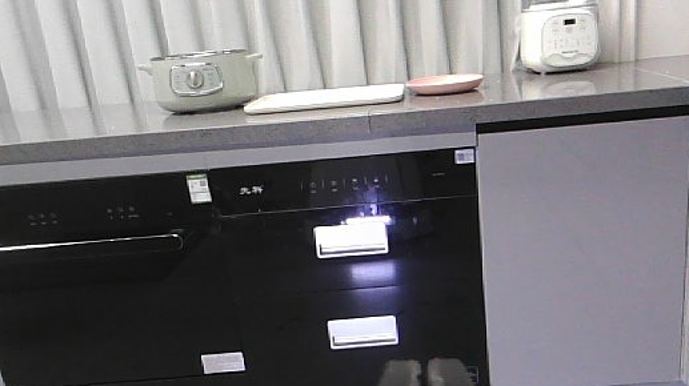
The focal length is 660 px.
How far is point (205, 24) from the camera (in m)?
1.97
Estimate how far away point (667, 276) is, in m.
1.54
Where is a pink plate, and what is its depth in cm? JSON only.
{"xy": [444, 84], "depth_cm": 157.1}
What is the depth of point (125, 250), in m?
1.51
